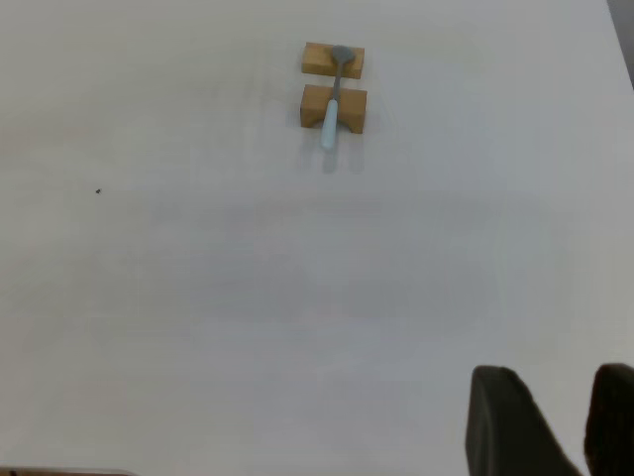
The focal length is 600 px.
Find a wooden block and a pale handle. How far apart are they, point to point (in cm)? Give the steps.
Wooden block: at (318, 61), depth ≈ 62.0 cm
Pale handle: at (329, 129), depth ≈ 56.7 cm
Difference in the image plane ≈ 7.9 cm
Depth difference = 62.0 - 56.7 = 5.3 cm
Straight-line distance = sqrt(difference in the image plane^2 + depth difference^2) = sqrt(7.9^2 + 5.3^2) = 9.5 cm
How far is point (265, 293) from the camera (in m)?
0.506
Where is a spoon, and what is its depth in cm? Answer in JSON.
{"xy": [342, 54], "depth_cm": 62.4}
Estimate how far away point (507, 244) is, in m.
0.530
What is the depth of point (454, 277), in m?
0.514
